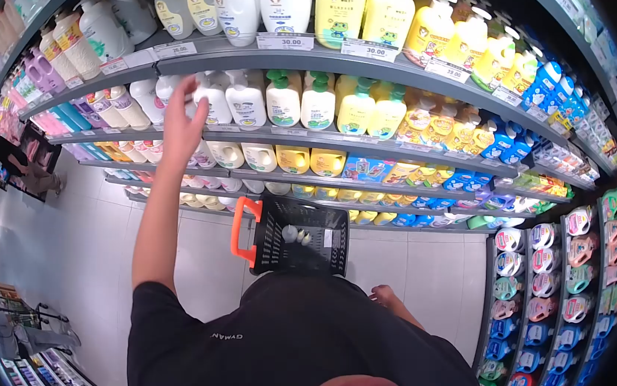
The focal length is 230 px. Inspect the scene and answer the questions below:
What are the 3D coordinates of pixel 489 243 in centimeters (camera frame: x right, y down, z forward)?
(174.8, 49.3, 164.0)

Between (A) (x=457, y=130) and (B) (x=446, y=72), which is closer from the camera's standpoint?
(B) (x=446, y=72)

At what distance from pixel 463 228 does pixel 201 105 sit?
2.106 meters

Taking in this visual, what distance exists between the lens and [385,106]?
0.518m

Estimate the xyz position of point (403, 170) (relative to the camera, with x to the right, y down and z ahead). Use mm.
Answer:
(359, -82, 809)

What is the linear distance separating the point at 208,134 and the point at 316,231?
1.121 metres

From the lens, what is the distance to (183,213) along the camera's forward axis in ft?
5.369

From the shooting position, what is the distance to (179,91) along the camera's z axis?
307mm

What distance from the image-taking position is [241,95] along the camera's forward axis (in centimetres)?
49.9

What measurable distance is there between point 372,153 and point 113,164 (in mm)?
1369

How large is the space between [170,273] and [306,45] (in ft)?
1.619

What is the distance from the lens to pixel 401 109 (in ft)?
1.704

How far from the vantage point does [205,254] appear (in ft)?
5.063

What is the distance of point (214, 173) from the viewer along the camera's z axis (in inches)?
37.80

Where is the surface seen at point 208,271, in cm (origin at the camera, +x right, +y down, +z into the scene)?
(-68.9, 55.4, 142.2)

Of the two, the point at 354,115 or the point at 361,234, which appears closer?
the point at 354,115

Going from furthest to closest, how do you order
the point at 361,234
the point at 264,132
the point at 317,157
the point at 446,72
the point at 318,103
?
the point at 361,234 > the point at 317,157 > the point at 264,132 > the point at 318,103 > the point at 446,72

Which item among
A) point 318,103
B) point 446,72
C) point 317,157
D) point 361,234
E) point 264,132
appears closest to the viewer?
point 446,72

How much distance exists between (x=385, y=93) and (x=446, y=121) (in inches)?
7.61

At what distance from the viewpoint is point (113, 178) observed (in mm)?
1291

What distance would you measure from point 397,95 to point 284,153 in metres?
0.450

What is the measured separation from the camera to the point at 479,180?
0.857 metres

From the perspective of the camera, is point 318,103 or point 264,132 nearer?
point 318,103
